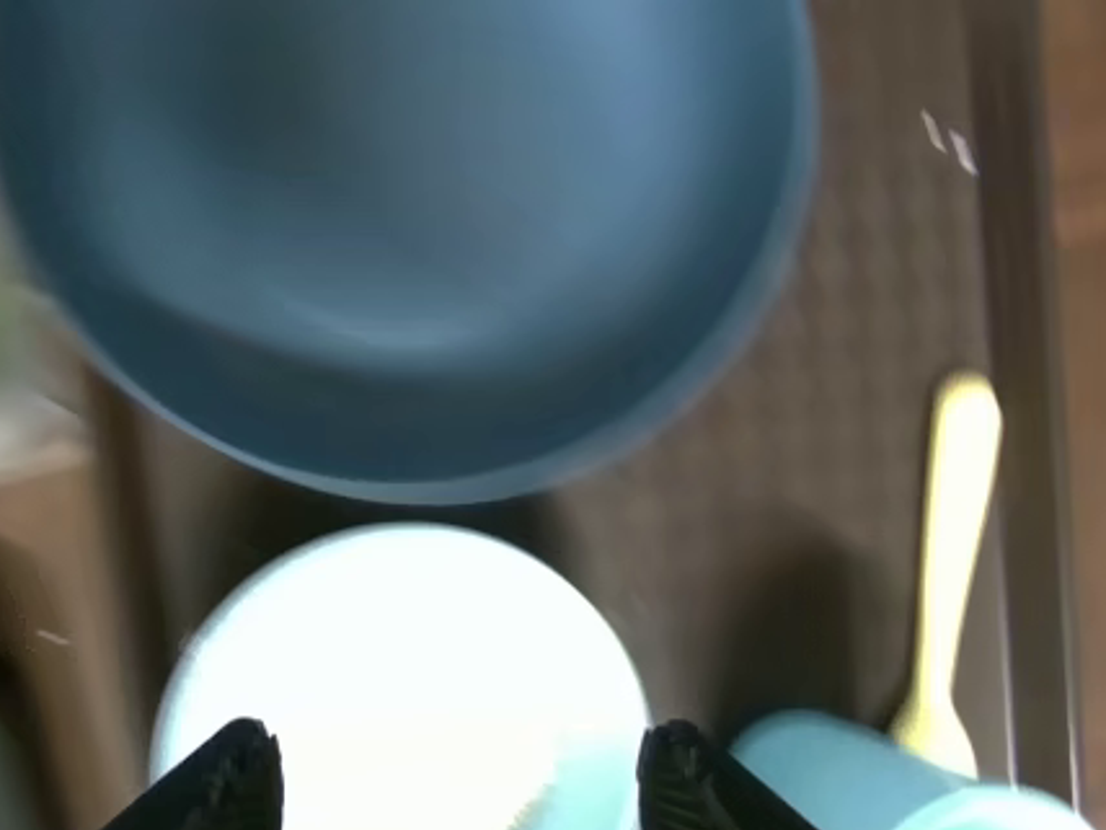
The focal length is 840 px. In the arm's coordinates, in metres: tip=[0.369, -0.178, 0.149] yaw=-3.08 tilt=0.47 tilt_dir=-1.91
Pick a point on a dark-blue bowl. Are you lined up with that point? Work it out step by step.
Dark-blue bowl: pixel (406, 221)
Spot straight below the gripper: (360, 588)
Gap right in the image ≈ 0.016 m
Gap up in the image ≈ 0.102 m
Image right, in the arm's axes = (cos(yaw), sin(yaw)) = (cos(-3.08), sin(-3.08)) = (-0.998, -0.062)
Image up, in the arm's axes = (-sin(yaw), cos(yaw)) = (0.062, -0.998)
Move = gap right × image right + gap up × image up = 0.016 × (-0.998, -0.062) + 0.102 × (0.062, -0.998) = (-0.010, -0.103) m
Target = tip + move = (0.369, -0.178) + (-0.010, -0.103) = (0.359, -0.281) m
Distance to move = √((-0.010)² + (-0.103)²) = 0.103 m
Lined up (within 0.02 m)? 0.103 ≥ 0.02, so no
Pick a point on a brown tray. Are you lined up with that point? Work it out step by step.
Brown tray: pixel (735, 541)
Spot straight below the gripper: (360, 588)
Gap right in the image ≈ 0.123 m
Gap up in the image ≈ 0.006 m
Image right, in the arm's axes = (cos(yaw), sin(yaw)) = (cos(-3.08), sin(-3.08)) = (-0.998, -0.062)
Image up, in the arm's axes = (-sin(yaw), cos(yaw)) = (0.062, -0.998)
Move = gap right × image right + gap up × image up = 0.123 × (-0.998, -0.062) + 0.006 × (0.062, -0.998) = (-0.122, -0.014) m
Target = tip + move = (0.369, -0.178) + (-0.122, -0.014) = (0.247, -0.192) m
Distance to move = √((-0.122)² + (-0.014)²) = 0.123 m
Lined up (within 0.02 m)? 0.123 ≥ 0.02, so no
